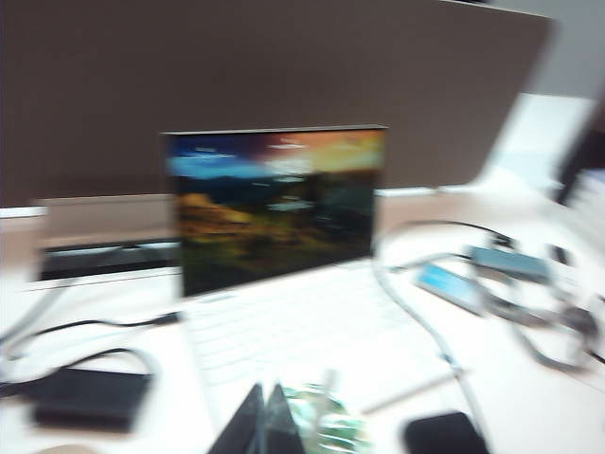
How far away from the viewer does pixel (x=176, y=119) sit?

approximately 60.1 centimeters

In terms of distance to the camera, which is greater: pixel (x=81, y=246) or pixel (x=35, y=349)?

pixel (x=81, y=246)

Calculate the distance from pixel (x=35, y=349) to pixel (x=81, y=246).

approximately 17.4 centimeters

Camera-to-pixel (x=25, y=124) range?

approximately 54.1 centimeters

Does the camera see pixel (x=262, y=291) from a shorter distance than pixel (x=530, y=27)?

yes

